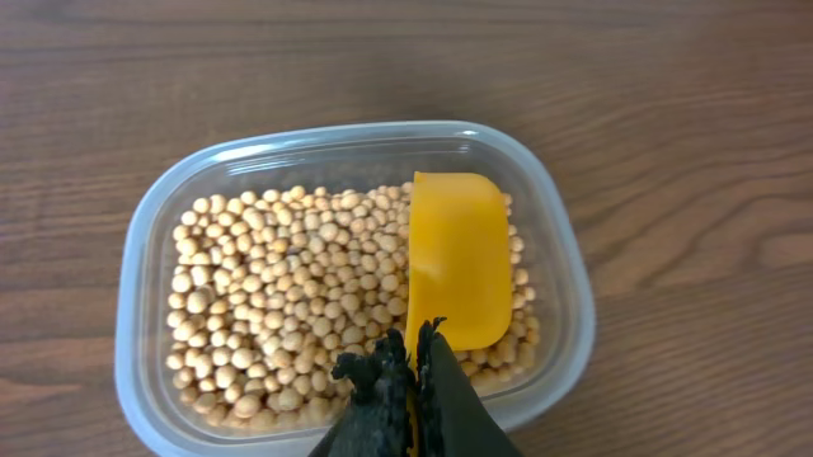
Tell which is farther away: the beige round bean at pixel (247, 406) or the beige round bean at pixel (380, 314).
The beige round bean at pixel (380, 314) is more distant.
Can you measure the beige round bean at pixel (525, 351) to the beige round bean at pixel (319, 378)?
It comes to 3.0 inches.
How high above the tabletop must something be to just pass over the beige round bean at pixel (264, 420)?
It reaches 2.4 inches.
